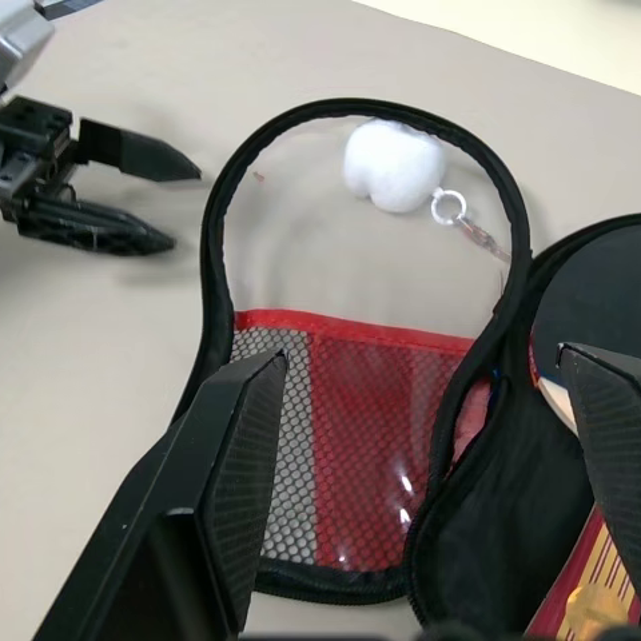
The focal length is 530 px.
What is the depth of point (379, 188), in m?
0.312
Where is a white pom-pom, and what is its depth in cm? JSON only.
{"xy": [395, 163], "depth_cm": 30.6}
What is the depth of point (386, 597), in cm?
19.7
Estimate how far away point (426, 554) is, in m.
0.196
